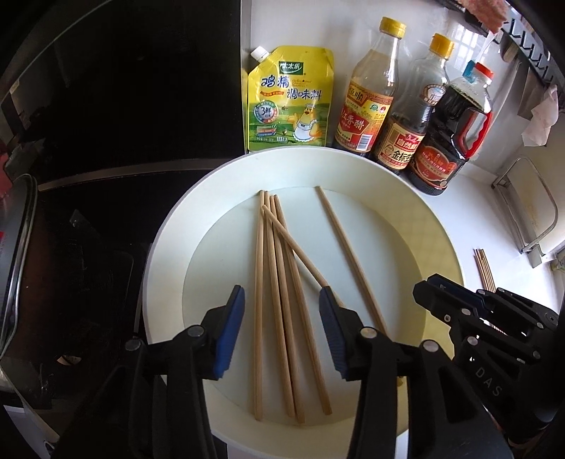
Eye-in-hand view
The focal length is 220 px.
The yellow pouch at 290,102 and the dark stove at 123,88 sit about 0.24 m from each other.
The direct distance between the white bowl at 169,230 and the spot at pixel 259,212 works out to 0.10 m.
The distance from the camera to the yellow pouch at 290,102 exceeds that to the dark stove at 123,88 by 0.10 m.
